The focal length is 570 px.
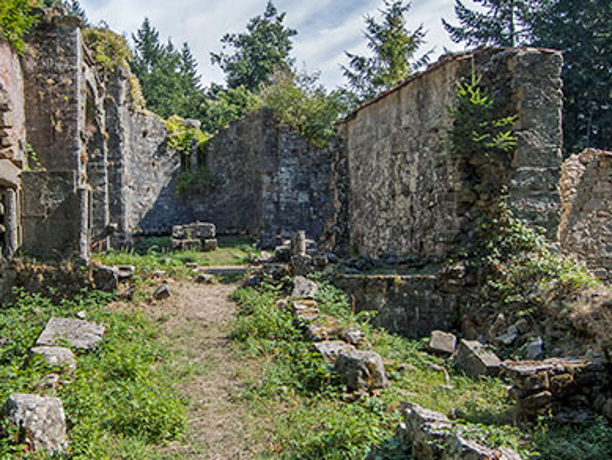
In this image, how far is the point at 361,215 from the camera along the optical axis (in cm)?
1561

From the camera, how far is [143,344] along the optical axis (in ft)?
25.4

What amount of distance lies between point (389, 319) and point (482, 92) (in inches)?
170

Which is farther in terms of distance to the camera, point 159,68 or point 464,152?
point 159,68

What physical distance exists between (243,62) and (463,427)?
41.8m

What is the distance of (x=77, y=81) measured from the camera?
45.5ft

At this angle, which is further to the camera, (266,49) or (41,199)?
(266,49)

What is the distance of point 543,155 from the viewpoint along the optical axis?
10.3 metres

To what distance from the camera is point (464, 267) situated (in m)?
10.3

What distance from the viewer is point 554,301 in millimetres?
8776

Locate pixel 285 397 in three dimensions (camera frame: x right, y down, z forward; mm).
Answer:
(-261, 1899, 6514)

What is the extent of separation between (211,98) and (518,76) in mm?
28463

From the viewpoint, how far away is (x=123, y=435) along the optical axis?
5100 millimetres

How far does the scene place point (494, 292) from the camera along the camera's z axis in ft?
32.7

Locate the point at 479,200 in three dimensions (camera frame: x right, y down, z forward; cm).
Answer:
(299, -52, 1069)

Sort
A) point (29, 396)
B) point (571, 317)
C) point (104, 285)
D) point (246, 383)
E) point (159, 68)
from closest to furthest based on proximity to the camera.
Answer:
point (29, 396)
point (246, 383)
point (571, 317)
point (104, 285)
point (159, 68)

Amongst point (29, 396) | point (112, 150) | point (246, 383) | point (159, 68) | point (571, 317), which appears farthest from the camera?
point (159, 68)

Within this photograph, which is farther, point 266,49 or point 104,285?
point 266,49

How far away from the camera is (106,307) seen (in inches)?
363

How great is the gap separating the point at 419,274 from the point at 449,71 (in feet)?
12.7

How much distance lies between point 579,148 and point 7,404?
2537 centimetres

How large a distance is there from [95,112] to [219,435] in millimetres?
13048

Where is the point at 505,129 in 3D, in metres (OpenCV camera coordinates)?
(3.35, -1.72, 10.41)
